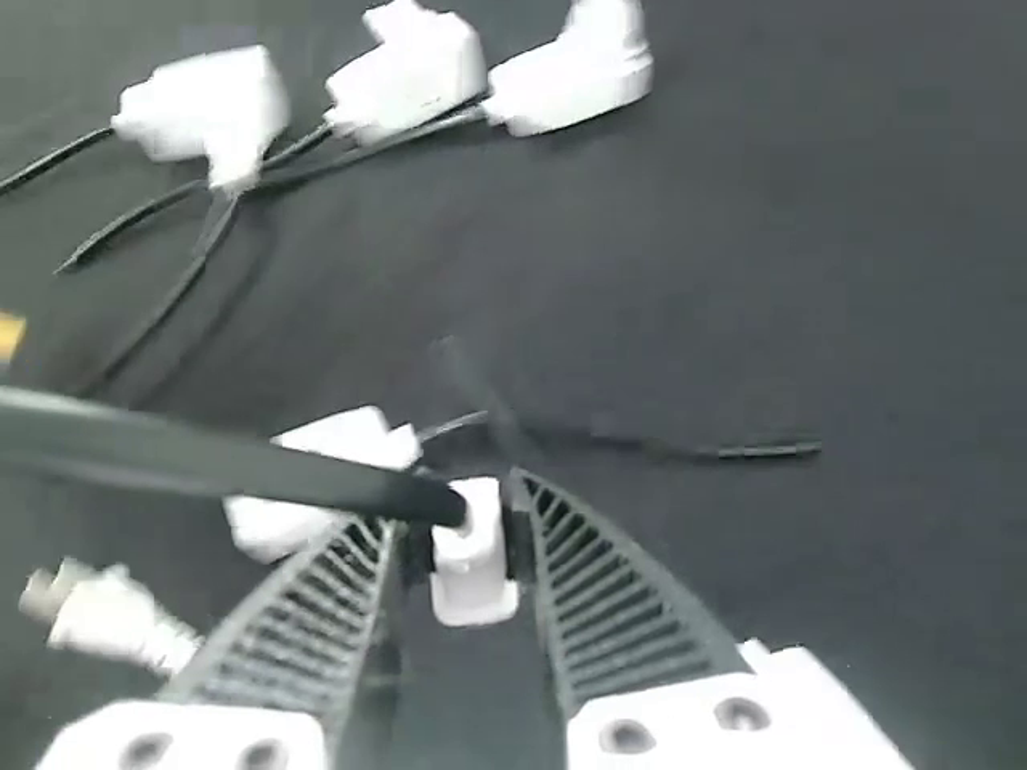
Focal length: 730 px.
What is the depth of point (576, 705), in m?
0.081
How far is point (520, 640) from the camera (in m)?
0.214
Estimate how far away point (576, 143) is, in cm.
29.6
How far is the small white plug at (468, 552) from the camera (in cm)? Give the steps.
True span ~ 1.2 cm
Endpoints: (432, 558), (505, 547)
Span in the image = sqrt((505 - 432)**2 + (558 - 547)**2) = 74 px
Depth = focal length * true span / span in the image = 730 * 1.2 / 74 = 11.8 cm
